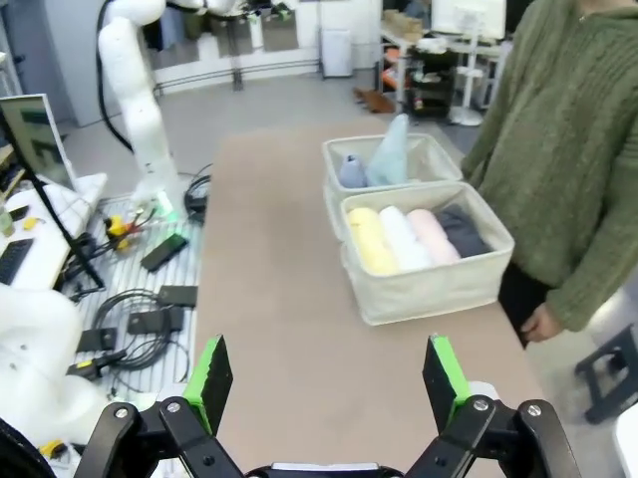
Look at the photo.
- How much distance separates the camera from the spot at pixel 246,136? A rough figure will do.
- 1.2 m
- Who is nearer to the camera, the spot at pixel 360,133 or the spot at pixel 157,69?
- the spot at pixel 360,133
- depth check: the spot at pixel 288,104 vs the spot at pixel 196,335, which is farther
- the spot at pixel 288,104
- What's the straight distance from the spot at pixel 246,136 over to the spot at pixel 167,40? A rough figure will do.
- 3.5 m
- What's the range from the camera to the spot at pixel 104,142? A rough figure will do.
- 3.2 m
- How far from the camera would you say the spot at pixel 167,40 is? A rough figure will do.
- 3.6 m
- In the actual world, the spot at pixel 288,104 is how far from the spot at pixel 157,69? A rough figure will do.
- 1.9 m
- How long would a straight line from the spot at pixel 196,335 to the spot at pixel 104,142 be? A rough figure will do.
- 3.5 m
